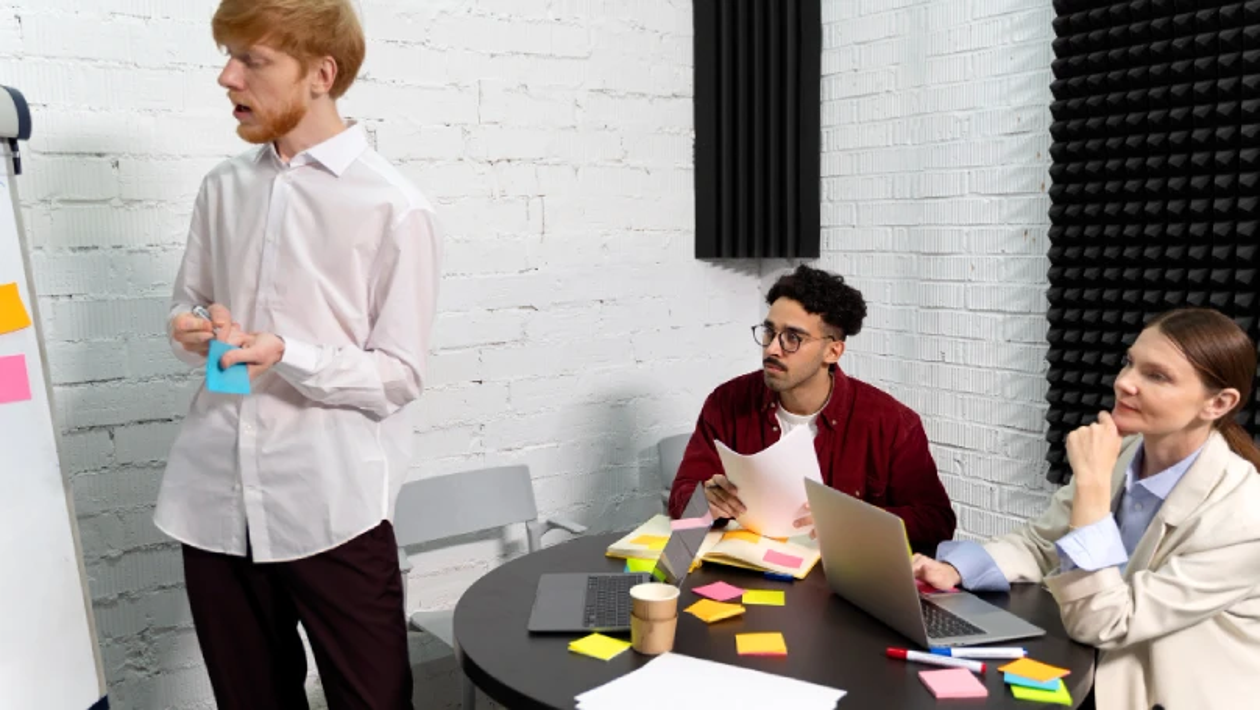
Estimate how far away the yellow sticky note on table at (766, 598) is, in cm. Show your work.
Opposite edges: (741, 597), (785, 598)
Physical size ≈ 7.4 cm
Size in the image = √((785 − 741)² + (598 − 597)²) = 44 px
Focal length ≈ 1120 px
Distance from the camera = focal length × physical size ÷ size in the image = 1120 × 7.4 ÷ 44 = 188.4 cm
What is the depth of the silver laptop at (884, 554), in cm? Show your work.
Opposite edges: (805, 488), (1044, 634)
Physical size ≈ 43.2 cm
Size in the image = √((1044 − 805)² + (634 − 488)²) = 280 px
Distance from the camera = focal length × physical size ÷ size in the image = 1120 × 43.2 ÷ 280 = 172.8 cm
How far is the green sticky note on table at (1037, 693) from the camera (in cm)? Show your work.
Opposite edges: (1011, 693), (1070, 693)
Physical size ≈ 7.8 cm
Size in the image = 1070 − 1011 = 59 px
Distance from the camera = focal length × physical size ÷ size in the image = 1120 × 7.8 ÷ 59 = 148.1 cm
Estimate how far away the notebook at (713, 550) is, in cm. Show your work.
Opposite edges: (623, 536), (819, 558)
Physical size ≈ 36.4 cm
Size in the image = √((819 − 623)² + (558 − 536)²) = 197 px
Distance from the camera = focal length × physical size ÷ size in the image = 1120 × 36.4 ÷ 197 = 206.9 cm
